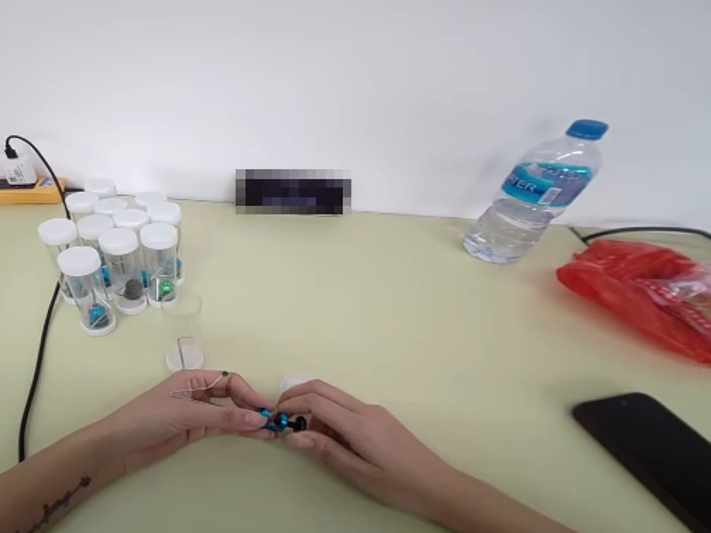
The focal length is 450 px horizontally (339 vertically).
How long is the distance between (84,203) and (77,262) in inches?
4.47

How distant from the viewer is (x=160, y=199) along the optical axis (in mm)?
414

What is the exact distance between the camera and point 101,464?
0.287 m

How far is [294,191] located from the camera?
646 mm

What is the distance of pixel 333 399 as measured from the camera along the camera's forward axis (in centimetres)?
35.8

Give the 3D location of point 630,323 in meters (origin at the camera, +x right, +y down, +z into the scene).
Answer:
(0.257, 0.071, 0.573)

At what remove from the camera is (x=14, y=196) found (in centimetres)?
52.1

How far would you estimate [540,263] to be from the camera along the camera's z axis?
26.61 inches

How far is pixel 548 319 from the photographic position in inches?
23.17

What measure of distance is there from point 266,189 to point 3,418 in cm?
49.2

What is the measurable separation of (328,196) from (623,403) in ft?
1.337

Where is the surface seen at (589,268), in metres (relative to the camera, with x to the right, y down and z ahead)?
(0.230, -0.001, 0.581)

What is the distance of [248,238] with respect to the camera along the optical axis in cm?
59.0

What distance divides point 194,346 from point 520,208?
1.432 feet

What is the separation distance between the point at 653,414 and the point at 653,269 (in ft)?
0.768

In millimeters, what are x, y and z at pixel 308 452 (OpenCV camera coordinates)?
(-36, 173, 337)

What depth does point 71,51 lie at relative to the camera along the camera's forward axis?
646mm
